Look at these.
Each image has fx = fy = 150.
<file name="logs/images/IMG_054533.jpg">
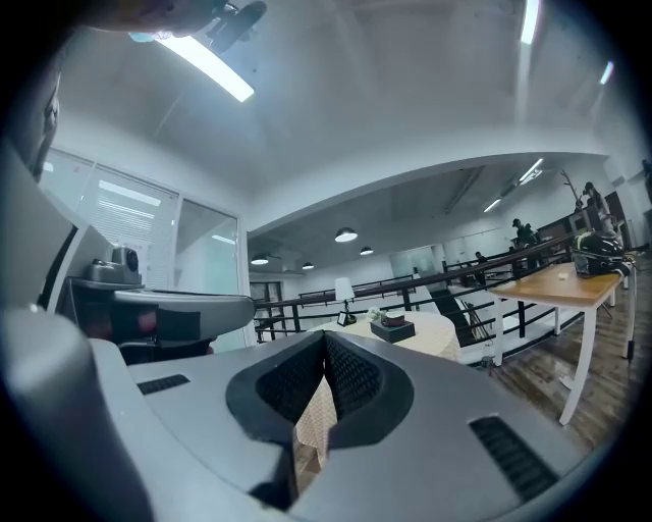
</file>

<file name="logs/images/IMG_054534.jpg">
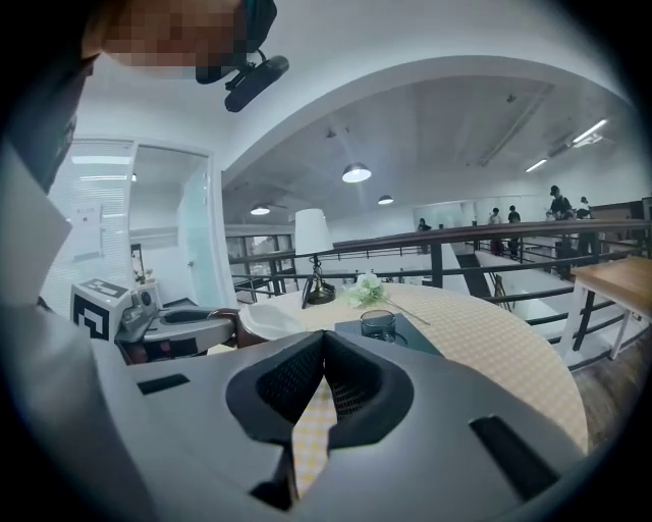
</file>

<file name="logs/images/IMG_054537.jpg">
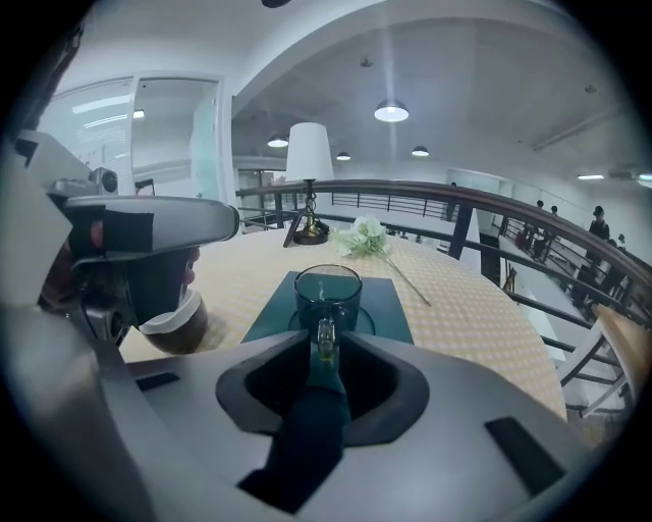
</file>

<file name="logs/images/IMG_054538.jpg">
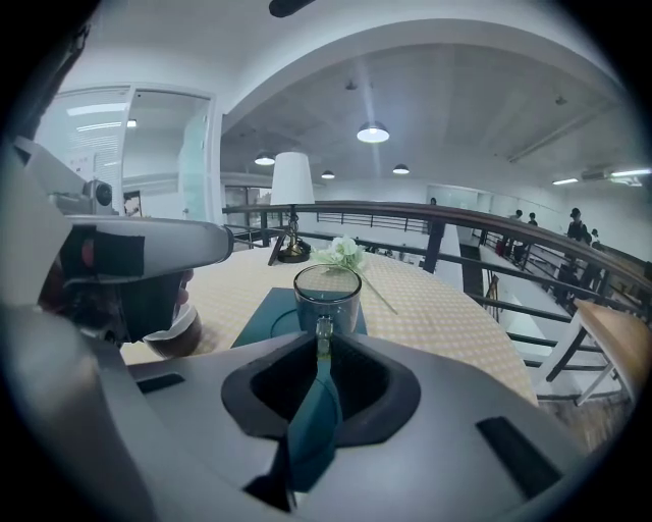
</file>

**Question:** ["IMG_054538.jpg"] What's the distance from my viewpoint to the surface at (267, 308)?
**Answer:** 0.21 metres

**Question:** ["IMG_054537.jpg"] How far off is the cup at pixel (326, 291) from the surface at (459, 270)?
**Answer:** 0.43 metres

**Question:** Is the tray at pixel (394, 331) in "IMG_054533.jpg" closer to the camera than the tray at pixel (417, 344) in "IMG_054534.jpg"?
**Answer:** no

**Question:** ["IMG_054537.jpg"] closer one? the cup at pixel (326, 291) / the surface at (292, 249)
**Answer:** the cup at pixel (326, 291)

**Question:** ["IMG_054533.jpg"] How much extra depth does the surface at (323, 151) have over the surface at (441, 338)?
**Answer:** 1.54 metres

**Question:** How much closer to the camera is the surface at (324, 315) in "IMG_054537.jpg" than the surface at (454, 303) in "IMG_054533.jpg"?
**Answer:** 4.36 metres

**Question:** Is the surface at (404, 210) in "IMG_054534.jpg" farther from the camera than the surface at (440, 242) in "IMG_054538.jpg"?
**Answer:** yes

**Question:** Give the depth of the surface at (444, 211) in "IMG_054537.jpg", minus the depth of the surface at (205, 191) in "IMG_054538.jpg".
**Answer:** 2.87 metres

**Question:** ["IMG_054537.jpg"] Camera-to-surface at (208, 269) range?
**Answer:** 0.37 metres

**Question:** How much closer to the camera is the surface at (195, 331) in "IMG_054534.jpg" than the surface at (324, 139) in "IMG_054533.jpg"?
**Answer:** 2.03 metres

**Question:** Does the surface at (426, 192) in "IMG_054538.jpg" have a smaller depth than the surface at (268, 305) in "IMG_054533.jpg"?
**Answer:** no

